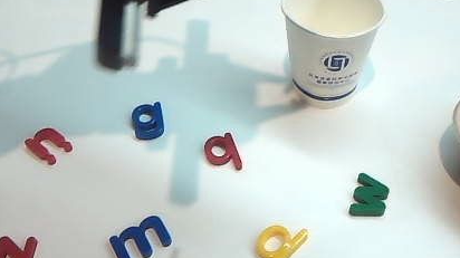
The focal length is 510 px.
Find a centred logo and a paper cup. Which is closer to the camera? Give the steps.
Centred logo: at (334, 61), depth: about 36.5 cm
Paper cup: at (334, 13), depth: about 40.4 cm
Depths: 36.5 < 40.4
Closer: centred logo
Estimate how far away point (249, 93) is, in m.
0.418
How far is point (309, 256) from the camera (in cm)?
32.4
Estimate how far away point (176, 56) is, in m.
0.444
